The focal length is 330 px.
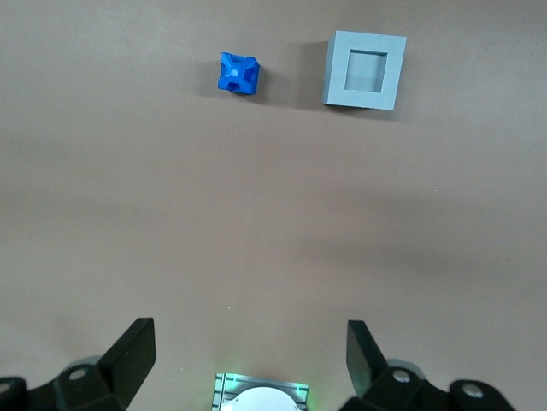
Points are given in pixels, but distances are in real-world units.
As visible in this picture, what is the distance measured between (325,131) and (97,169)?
1.246 ft

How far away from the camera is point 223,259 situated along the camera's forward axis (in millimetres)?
593

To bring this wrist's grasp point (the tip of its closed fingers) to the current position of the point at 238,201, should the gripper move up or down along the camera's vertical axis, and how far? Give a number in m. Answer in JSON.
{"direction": "up", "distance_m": 0.061}

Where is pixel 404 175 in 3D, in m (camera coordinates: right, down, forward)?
(0.212, -0.051, 0.546)

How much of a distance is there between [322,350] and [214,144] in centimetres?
44.8

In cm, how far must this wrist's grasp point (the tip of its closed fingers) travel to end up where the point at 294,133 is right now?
41.0

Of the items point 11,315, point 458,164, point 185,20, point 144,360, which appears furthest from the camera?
point 11,315

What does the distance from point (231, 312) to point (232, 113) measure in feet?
1.201

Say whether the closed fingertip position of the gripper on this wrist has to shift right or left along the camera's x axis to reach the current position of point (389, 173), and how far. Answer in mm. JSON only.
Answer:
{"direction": "right", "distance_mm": 195}

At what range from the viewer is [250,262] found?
594 millimetres

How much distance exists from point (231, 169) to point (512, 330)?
621 mm

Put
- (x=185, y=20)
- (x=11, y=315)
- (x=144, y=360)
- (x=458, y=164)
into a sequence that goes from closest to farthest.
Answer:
1. (x=144, y=360)
2. (x=185, y=20)
3. (x=458, y=164)
4. (x=11, y=315)

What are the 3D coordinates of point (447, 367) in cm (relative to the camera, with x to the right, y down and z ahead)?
(34.7, 33.0, 66.5)

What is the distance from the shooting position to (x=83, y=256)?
592 millimetres

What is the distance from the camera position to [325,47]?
1.600ft

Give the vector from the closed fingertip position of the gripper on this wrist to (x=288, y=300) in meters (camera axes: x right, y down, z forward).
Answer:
(0.030, 0.123, 0.462)

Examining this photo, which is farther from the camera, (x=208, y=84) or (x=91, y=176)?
(x=91, y=176)

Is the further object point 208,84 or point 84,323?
point 84,323

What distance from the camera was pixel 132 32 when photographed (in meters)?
0.482

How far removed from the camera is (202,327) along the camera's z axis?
0.637 metres

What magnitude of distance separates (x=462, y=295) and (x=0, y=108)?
0.853 metres

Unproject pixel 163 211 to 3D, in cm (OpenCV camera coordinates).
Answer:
(-19.6, 1.0, 56.6)

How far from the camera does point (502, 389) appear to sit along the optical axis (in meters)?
0.680

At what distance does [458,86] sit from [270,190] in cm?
33.5

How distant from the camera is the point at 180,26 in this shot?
1.571ft

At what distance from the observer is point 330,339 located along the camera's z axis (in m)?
0.643

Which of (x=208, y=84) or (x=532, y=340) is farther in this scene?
(x=532, y=340)
